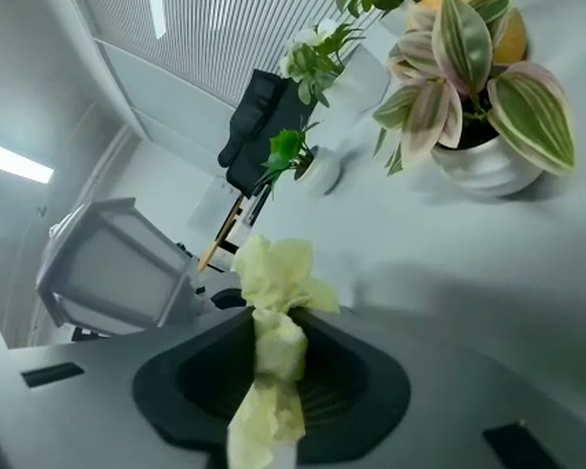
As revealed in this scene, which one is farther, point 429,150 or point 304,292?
point 304,292

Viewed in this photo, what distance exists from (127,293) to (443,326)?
147 millimetres

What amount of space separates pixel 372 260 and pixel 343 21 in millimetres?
775

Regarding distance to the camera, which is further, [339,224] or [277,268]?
[339,224]

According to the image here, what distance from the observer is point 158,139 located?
2.55 m

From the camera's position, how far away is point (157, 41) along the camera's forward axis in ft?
2.43

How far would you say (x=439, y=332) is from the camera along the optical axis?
0.09m

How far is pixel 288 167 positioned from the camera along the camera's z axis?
0.24 m

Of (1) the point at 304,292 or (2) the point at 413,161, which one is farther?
(1) the point at 304,292

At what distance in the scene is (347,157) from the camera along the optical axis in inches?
10.27

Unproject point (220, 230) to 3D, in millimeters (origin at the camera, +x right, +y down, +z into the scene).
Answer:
(-567, -25, 1569)

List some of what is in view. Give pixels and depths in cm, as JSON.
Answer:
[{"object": "bunched yellow cloth", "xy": [277, 296], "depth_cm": 10.5}]

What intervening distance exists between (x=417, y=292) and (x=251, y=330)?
0.09 meters

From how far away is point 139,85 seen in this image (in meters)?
1.28

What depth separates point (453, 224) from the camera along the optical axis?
0.11 m

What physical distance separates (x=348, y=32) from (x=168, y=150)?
3693 mm

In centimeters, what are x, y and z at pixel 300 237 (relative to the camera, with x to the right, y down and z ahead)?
(1.0, 0.4, 28.0)

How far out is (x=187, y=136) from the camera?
201.4cm
